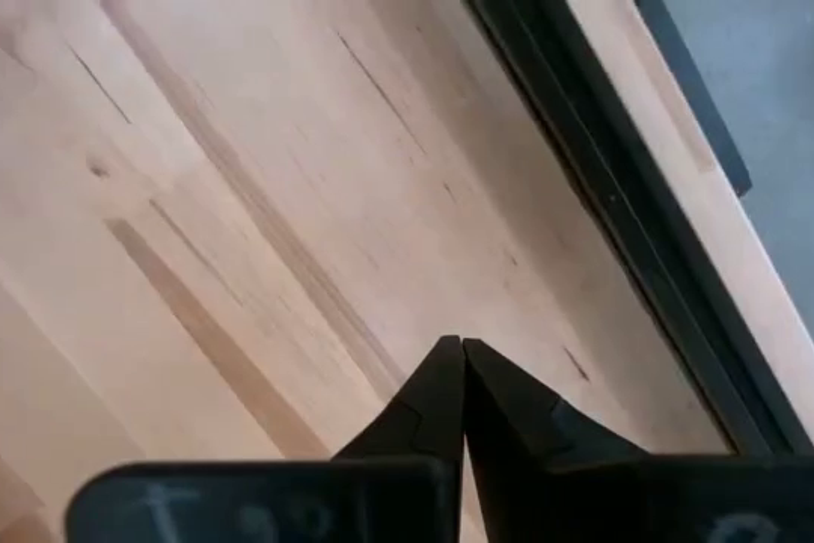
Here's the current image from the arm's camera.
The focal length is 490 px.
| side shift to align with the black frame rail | right: 58 mm |
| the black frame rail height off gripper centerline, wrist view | up: 15 mm |
